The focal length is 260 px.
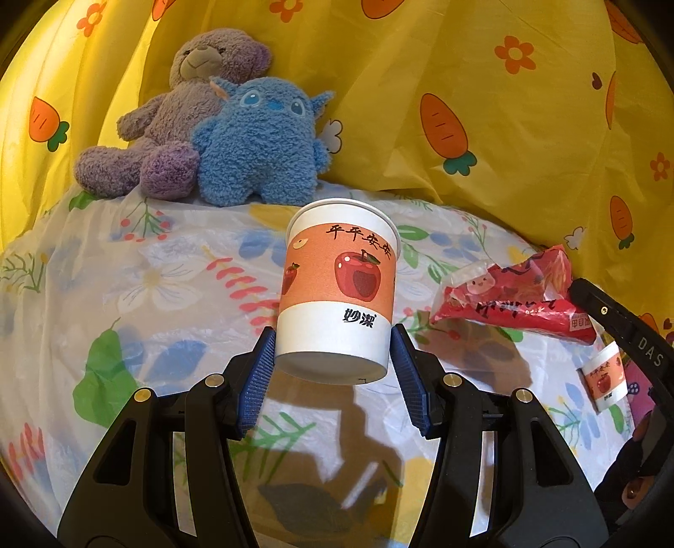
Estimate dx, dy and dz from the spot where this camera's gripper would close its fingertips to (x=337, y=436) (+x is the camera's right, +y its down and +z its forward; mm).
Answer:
(3, 72, 7)

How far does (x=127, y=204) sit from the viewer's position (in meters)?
0.236

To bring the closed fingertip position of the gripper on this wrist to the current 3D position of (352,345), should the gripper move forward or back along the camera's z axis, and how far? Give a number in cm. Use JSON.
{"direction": "back", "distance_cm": 3.6}

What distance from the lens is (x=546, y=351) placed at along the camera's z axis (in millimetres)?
232

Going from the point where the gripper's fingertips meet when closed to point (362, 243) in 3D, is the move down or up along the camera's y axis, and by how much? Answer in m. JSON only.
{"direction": "up", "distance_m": 0.046}

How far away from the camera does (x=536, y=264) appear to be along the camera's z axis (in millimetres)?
137

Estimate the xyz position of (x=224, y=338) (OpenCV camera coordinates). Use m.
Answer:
(-0.081, 0.052, 0.174)

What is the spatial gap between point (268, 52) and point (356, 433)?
0.585 meters

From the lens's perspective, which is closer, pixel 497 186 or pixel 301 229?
pixel 301 229

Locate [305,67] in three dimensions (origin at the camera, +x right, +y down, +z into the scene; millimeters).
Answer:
(-46, -328, 323)

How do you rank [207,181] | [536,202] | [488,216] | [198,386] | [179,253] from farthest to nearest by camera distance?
1. [488,216]
2. [536,202]
3. [207,181]
4. [179,253]
5. [198,386]

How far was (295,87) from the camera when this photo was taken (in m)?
0.304

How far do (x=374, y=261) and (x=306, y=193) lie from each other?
9.78 inches

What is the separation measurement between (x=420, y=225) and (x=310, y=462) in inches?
13.85

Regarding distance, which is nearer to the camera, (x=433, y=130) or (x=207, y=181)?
(x=207, y=181)

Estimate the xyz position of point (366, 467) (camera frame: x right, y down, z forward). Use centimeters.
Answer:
(2.1, 12.3, 12.3)

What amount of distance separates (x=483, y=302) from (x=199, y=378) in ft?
0.669

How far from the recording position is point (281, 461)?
0.116 metres

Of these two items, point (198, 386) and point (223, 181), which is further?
point (223, 181)

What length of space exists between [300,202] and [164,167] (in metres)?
0.188

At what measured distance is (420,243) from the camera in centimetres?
35.1

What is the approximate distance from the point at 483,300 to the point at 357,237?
0.113m

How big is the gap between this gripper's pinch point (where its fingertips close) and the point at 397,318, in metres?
0.119

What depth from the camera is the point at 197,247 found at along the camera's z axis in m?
0.237

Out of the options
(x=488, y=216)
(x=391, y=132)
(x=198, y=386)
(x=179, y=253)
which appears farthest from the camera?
(x=488, y=216)

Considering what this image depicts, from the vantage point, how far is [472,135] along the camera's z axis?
1.239 ft

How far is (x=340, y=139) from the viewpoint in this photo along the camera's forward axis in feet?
1.184
